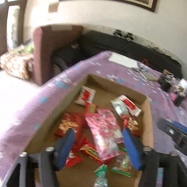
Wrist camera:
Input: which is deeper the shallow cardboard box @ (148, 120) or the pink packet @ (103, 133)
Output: shallow cardboard box
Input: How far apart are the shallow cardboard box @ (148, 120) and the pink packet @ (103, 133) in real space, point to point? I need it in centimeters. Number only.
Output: 13
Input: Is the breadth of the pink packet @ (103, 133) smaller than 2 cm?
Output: no
